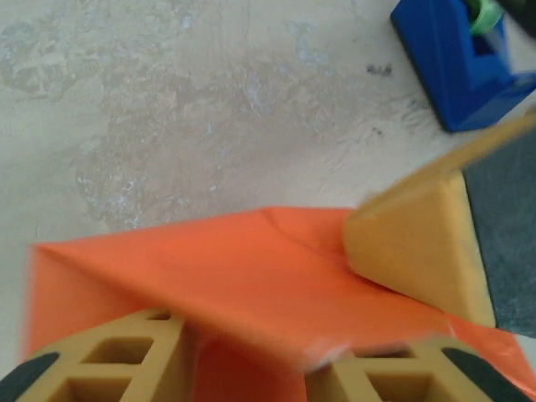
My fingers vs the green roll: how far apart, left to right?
21.0 cm right
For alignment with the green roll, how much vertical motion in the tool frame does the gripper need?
6.4 cm up
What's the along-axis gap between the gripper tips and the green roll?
27.7 cm
